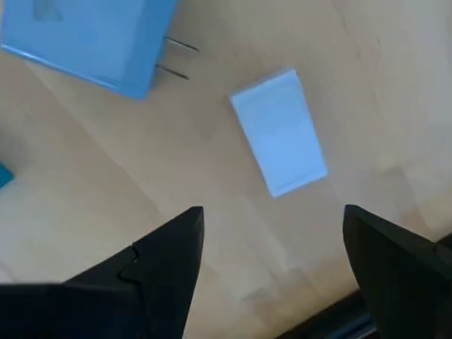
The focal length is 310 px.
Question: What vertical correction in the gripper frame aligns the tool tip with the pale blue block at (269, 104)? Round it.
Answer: Up 3 centimeters.

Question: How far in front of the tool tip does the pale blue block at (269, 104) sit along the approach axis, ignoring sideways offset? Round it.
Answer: 6 centimeters.

